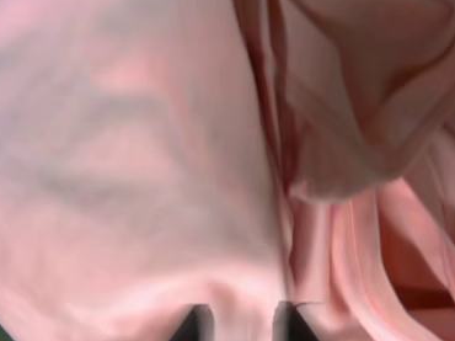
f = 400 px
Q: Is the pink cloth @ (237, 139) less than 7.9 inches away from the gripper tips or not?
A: yes
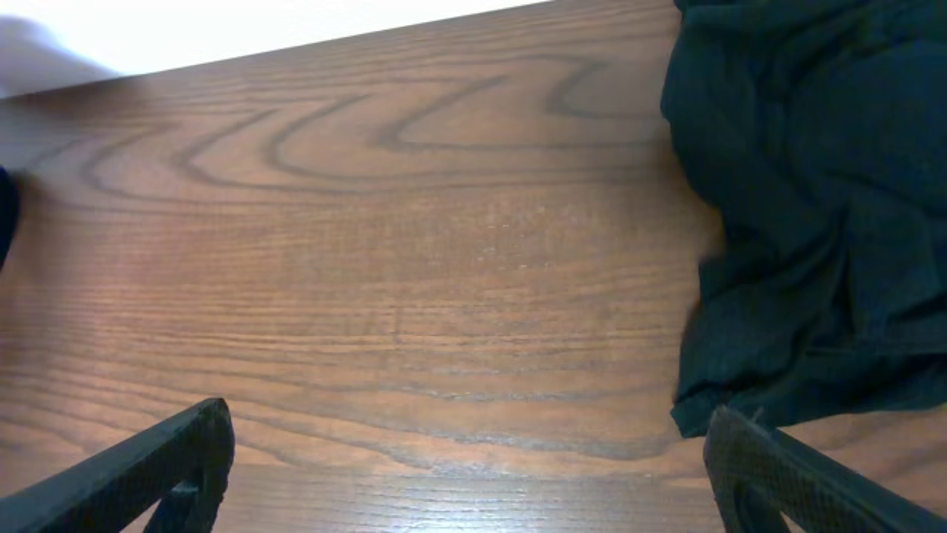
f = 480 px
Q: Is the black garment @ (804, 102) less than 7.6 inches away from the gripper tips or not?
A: no
